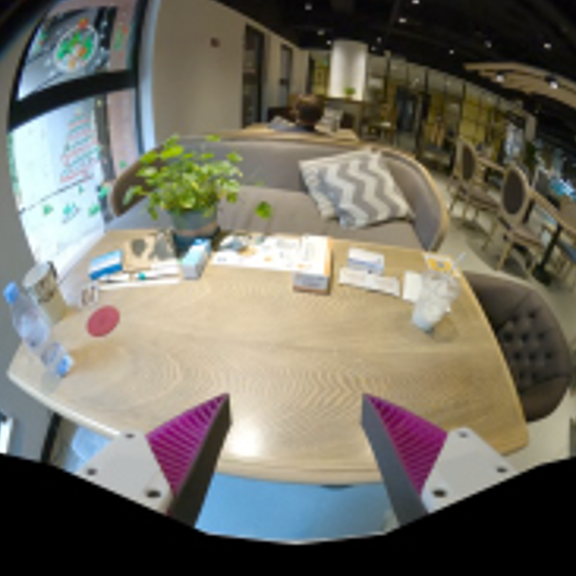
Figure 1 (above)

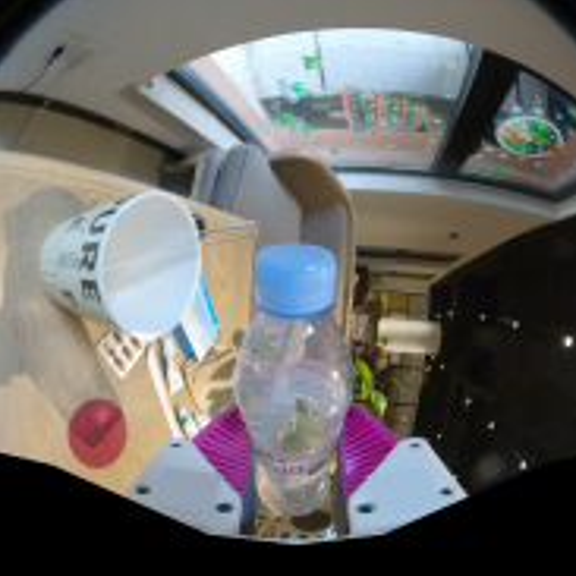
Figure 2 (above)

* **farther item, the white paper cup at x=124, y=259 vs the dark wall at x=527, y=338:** dark wall
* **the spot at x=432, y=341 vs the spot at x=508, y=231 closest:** spot at x=508, y=231
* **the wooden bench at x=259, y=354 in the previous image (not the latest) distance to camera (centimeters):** 47.7
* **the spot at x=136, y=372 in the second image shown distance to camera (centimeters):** 28.4
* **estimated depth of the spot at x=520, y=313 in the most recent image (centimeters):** 210.0
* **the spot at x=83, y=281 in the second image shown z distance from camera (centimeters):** 11.9
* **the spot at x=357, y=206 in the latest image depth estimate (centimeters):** 193.0
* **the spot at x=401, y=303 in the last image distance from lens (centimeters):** 613.0
